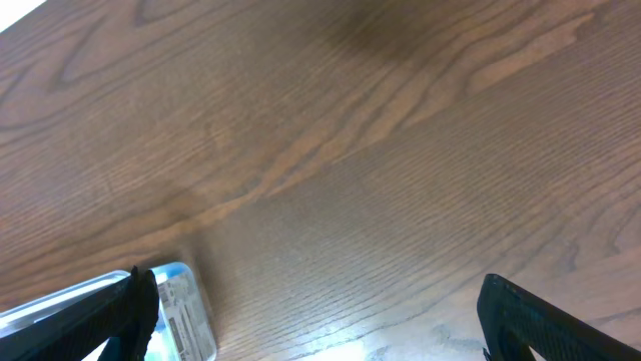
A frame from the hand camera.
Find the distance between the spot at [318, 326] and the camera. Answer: 32.1 cm
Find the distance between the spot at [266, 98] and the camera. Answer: 34.1 cm
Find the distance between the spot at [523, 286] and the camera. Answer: 28.7 cm
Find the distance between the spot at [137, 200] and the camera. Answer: 36.7 cm
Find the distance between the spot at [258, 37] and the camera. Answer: 34.6 cm
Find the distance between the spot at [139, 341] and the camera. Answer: 8.6 cm
